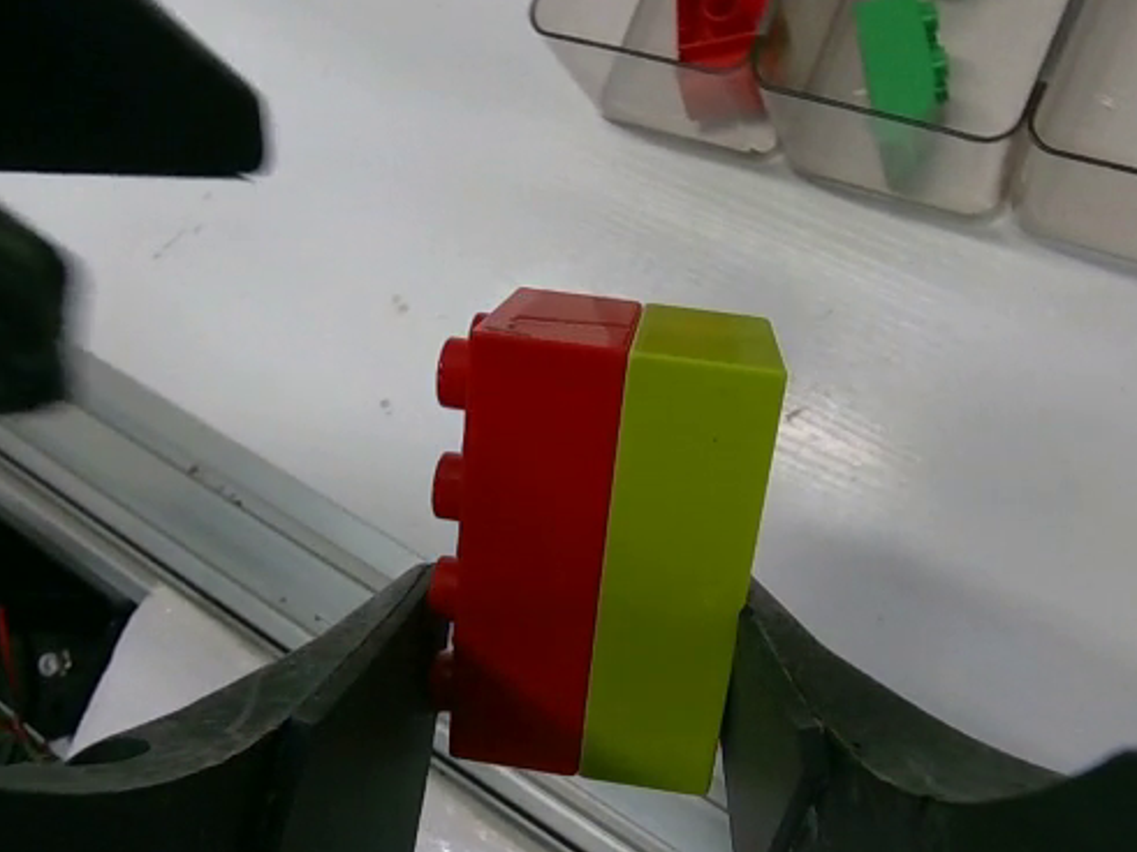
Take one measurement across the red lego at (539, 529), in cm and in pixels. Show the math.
Physical span: about 2.2 cm
Endpoints: (440, 517), (603, 538)
Span in the image = sqrt((603 - 440)^2 + (538 - 517)^2) = 164 px
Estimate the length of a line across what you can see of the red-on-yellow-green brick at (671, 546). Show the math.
Physical span: about 1.8 cm
Endpoints: (608, 537), (750, 559)
Span in the image = sqrt((750 - 608)^2 + (559 - 537)^2) = 144 px
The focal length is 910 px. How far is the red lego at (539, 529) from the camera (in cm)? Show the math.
Distance from the camera = focal length * physical span / span in the image = 910 * 2.2 / 164 = 12.2 cm
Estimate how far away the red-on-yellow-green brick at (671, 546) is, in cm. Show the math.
Distance from the camera = focal length * physical span / span in the image = 910 * 1.8 / 144 = 11.4 cm
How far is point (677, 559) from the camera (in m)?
0.117
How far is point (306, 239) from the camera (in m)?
0.385
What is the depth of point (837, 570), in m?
0.298
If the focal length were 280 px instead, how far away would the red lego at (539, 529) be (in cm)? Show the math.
Distance from the camera = focal length * physical span / span in the image = 280 * 2.2 / 164 = 3.8 cm
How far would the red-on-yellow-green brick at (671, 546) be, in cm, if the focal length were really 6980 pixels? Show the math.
Distance from the camera = focal length * physical span / span in the image = 6980 * 1.8 / 144 = 87.2 cm
